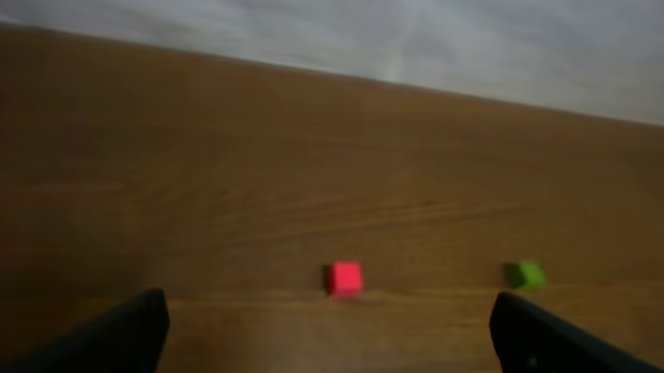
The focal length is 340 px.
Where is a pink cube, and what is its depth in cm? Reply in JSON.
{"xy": [346, 279], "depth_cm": 32.5}
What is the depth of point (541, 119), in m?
0.685
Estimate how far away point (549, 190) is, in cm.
53.0
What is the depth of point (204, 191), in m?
0.380
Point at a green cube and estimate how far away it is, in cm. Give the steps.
Pixel: (526, 274)
Endpoints: (504, 276), (545, 276)
Size in the image = 545 - 504 = 41 px
Actual size ≈ 4.8 cm
Distance = focal length · actual size / size in the image = 340 · 4.8 / 41 = 39.8 cm
